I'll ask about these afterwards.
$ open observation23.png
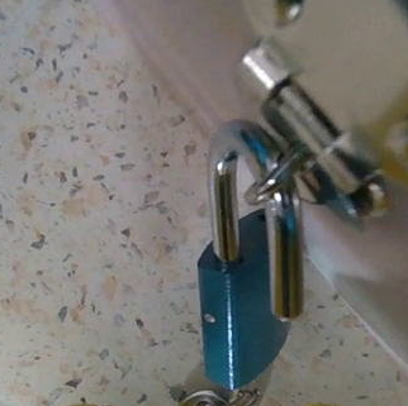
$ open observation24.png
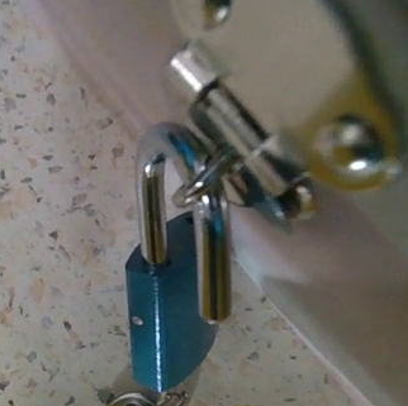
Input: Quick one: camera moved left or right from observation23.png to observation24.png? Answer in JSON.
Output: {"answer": "right"}
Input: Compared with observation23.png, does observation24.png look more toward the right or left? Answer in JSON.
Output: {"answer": "right"}
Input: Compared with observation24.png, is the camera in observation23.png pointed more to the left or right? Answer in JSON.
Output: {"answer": "left"}
